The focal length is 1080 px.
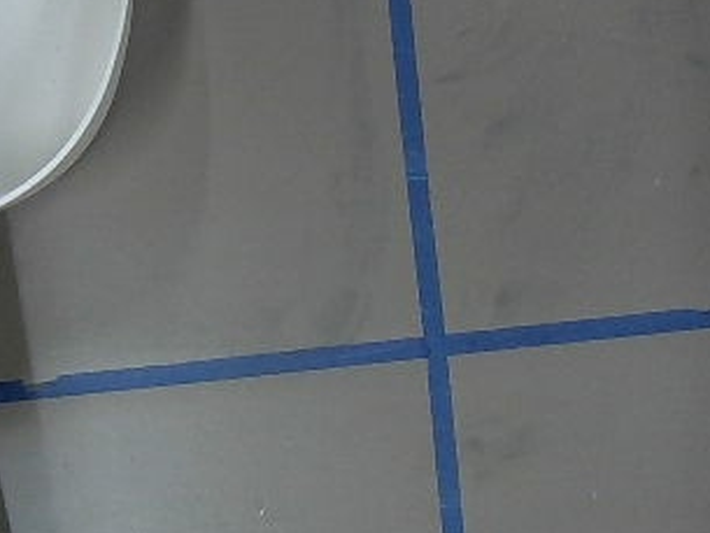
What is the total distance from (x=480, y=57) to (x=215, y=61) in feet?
0.39

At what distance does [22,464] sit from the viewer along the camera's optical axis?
491 mm

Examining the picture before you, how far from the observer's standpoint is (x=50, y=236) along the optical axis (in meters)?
0.49

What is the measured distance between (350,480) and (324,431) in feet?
0.08

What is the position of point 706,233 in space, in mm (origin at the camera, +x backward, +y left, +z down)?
(-494, -158, -14)

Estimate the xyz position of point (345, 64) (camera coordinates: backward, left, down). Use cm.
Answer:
(-49.0, 0.4, -9.0)

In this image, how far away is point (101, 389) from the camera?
0.49m

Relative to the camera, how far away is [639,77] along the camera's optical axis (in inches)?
19.39

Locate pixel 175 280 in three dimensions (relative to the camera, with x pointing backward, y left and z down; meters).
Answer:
(-0.491, 0.082, 0.006)

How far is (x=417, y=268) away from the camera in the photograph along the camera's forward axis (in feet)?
1.61

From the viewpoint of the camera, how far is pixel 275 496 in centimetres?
49.3

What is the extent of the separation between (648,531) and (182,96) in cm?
29.1

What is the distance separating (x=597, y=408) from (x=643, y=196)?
0.10 metres

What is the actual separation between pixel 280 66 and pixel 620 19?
0.501ft

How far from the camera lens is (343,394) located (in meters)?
0.49

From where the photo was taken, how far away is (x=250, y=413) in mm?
492

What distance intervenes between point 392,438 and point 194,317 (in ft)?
0.35

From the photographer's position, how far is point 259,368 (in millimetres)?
492
